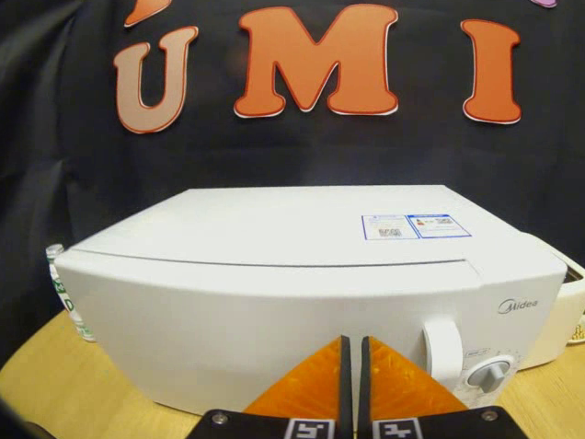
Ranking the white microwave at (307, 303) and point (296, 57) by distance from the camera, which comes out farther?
point (296, 57)
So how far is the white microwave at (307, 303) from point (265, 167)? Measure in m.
0.520
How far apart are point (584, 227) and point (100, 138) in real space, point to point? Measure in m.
1.367
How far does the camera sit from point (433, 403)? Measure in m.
0.078
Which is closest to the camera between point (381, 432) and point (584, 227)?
point (381, 432)
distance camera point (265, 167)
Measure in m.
0.633
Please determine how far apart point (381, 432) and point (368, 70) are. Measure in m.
0.636
